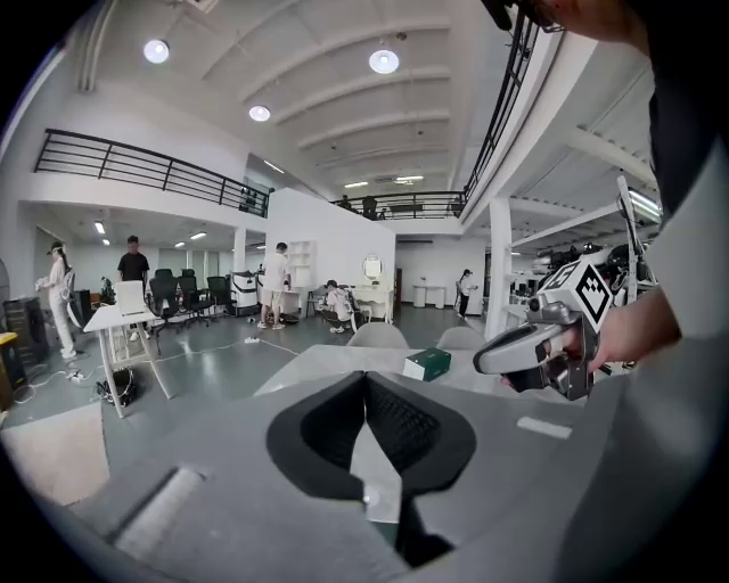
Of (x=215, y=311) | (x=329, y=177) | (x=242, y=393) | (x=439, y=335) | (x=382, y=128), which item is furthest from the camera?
(x=329, y=177)

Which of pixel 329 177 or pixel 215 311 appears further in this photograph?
pixel 329 177

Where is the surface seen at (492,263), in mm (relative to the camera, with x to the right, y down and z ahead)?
(2089, -384, 2371)

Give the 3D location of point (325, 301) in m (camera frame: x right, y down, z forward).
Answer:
(-0.731, 0.267, 3.268)

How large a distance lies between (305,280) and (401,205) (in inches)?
153.87

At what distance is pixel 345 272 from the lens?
4.18m

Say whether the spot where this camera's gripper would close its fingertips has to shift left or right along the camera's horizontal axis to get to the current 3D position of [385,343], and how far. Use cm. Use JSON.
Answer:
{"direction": "right", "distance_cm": 12.6}

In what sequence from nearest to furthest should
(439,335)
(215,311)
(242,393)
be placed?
(242,393)
(439,335)
(215,311)

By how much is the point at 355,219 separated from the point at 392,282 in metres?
1.80

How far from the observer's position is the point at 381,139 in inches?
207.34

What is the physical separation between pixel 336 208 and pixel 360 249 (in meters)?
1.27

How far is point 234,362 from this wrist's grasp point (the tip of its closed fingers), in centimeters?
250.4

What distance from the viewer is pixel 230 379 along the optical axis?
143.4cm

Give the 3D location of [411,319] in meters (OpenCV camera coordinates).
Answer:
(1.293, 0.850, 4.408)

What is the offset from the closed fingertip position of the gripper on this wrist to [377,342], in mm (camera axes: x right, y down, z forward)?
(80, 276, 888)

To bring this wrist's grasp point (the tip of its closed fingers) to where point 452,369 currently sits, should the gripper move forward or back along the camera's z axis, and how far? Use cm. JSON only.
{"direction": "forward", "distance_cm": 48.5}

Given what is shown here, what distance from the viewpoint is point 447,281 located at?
18.843 ft

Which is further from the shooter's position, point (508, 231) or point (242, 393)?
point (508, 231)

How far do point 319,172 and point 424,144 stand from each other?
4.90 m

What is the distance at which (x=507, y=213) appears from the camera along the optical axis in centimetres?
213.7

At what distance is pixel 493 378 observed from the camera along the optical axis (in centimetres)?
49.6

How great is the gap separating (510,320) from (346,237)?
3970 millimetres

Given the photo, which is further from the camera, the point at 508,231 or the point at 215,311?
the point at 215,311

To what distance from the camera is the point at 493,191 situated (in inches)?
83.84

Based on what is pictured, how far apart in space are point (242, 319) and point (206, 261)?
6011mm

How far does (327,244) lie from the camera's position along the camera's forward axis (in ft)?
13.94

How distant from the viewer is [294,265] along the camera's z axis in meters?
4.47
